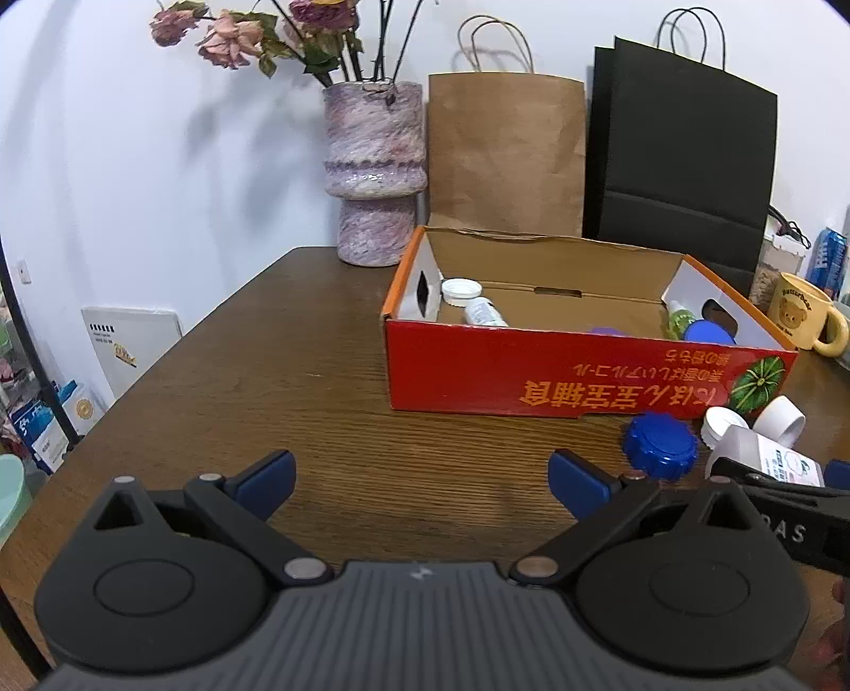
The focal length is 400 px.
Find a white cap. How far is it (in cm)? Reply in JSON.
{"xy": [458, 291], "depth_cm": 40.8}
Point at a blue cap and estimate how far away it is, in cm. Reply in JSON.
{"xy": [659, 445], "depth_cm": 21.6}
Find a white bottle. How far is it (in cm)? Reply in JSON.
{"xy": [479, 313], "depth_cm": 34.1}
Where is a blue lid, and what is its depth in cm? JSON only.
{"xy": [700, 332], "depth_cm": 29.0}
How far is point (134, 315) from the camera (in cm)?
77.9
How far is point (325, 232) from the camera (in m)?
0.621
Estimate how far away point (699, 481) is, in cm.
20.8
